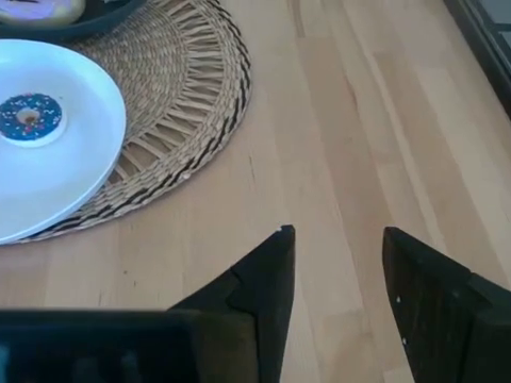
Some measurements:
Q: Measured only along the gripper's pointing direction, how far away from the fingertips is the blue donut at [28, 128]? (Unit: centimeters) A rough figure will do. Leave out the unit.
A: 18
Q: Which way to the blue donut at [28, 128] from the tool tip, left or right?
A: left
